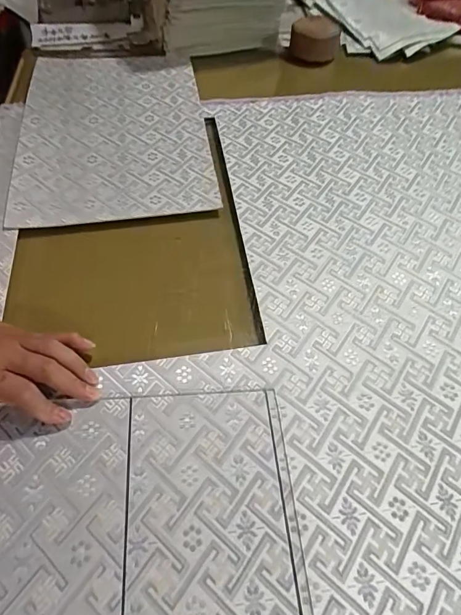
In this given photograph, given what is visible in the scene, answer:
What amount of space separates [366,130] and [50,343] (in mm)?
550

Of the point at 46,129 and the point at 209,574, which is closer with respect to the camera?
the point at 209,574

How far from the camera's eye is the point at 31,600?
0.29m

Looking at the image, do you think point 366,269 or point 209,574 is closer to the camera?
point 209,574

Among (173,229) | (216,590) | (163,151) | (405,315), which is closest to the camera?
(216,590)

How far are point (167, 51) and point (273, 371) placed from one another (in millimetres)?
663

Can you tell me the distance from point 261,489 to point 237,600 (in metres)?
0.08

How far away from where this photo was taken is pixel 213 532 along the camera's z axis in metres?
0.32

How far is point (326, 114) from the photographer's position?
66.6cm

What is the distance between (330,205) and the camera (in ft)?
1.79

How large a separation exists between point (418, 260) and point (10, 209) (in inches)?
19.62

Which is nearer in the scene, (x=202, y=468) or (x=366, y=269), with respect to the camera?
(x=202, y=468)

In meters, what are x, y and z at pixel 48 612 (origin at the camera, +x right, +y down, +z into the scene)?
(-0.127, 0.213, 0.289)

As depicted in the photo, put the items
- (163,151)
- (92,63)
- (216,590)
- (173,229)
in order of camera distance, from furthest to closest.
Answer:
(92,63), (163,151), (173,229), (216,590)

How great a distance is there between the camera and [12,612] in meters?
0.29

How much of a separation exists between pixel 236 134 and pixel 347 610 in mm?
584

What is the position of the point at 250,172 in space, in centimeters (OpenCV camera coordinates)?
(2.8, -18.9, 57.7)

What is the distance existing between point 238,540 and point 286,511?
4.4 centimetres

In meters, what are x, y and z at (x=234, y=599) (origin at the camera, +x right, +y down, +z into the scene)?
(0.003, 0.210, 0.297)

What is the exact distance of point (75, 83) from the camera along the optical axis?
688mm

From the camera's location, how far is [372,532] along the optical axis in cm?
32.5

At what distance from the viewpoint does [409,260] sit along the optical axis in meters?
0.49

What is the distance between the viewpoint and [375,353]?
1.378 ft
